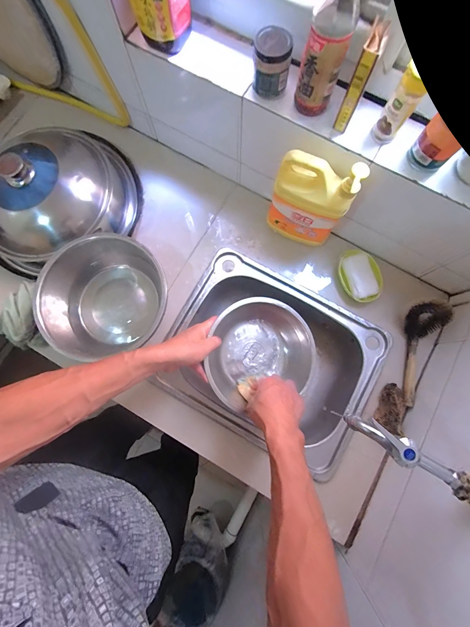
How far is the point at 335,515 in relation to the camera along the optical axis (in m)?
0.601

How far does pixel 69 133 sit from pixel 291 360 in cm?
77.1

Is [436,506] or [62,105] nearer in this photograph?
[436,506]

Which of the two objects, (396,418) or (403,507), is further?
(396,418)

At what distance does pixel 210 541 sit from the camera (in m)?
1.178

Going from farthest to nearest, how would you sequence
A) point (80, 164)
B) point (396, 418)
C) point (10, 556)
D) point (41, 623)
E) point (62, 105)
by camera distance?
point (62, 105)
point (80, 164)
point (396, 418)
point (10, 556)
point (41, 623)

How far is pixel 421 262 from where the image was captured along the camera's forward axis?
2.090 feet

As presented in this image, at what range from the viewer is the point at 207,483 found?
139.4 centimetres

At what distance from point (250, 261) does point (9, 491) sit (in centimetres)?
62.0

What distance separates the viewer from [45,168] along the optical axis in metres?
0.583

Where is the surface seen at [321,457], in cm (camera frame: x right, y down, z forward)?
(18.7, 31.3, 59.4)

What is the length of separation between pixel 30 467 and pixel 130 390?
204 mm

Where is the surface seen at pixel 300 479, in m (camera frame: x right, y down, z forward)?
(0.087, 0.220, 0.363)

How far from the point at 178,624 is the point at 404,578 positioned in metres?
1.105

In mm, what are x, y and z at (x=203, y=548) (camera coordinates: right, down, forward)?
(-128, 954, 1112)

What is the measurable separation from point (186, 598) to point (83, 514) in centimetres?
111.1

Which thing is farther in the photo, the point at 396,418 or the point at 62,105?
the point at 62,105

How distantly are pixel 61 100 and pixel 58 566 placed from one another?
39.72 inches

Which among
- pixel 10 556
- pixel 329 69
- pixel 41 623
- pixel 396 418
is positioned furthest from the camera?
pixel 396 418

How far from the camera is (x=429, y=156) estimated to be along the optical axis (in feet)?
1.412

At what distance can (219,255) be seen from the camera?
67.4 cm

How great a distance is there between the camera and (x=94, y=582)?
0.257m

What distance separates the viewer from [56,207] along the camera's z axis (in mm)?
607
